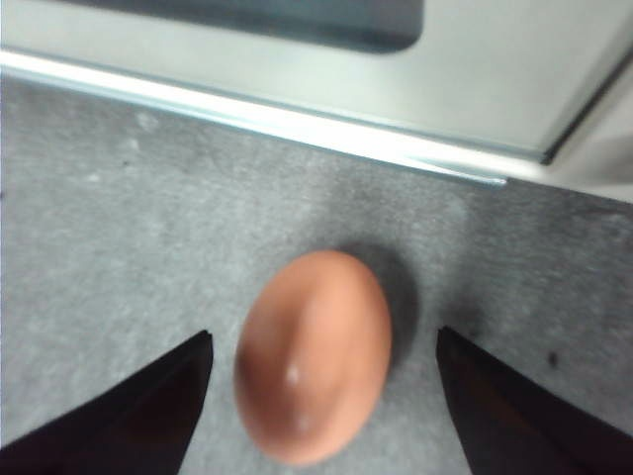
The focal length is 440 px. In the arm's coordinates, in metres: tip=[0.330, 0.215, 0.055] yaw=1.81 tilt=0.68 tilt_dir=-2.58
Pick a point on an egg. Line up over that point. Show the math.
Egg: pixel (313, 353)
Where the gripper would land: (327, 343)
Offset right in the image ≈ -0.003 m
Offset up in the image ≈ -0.003 m
Image right, in the arm's axes = (cos(yaw), sin(yaw)) = (cos(1.81), sin(1.81)) = (-0.237, 0.972)
Image up, in the arm's axes = (-sin(yaw), cos(yaw)) = (-0.972, -0.237)
Move = offset right · image right + offset up · image up = -0.003 · (-0.237, 0.972) + (-0.003) · (-0.972, -0.237) = (0.004, -0.002) m
New position = tip + move = (0.330, 0.215) + (0.004, -0.002) = (0.334, 0.213) m
Distance to move = √(0.004² + (-0.002)²) = 0.004 m
Lined up to begin with (within 0.02 m)? 0.004 < 0.02, so yes
